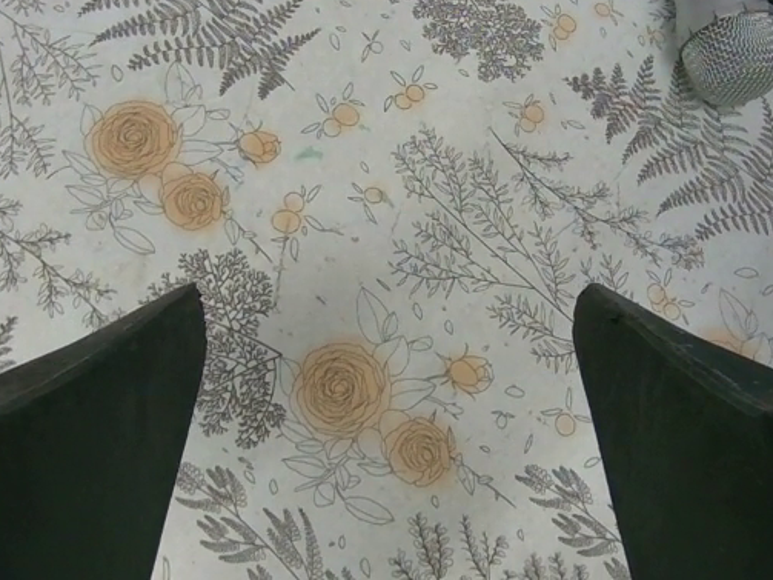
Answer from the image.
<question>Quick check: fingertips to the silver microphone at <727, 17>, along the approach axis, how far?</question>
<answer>19.4 centimetres</answer>
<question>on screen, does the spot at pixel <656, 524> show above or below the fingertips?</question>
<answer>Below</answer>
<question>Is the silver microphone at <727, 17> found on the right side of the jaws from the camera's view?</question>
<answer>Yes</answer>
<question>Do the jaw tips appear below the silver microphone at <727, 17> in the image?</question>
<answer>Yes</answer>
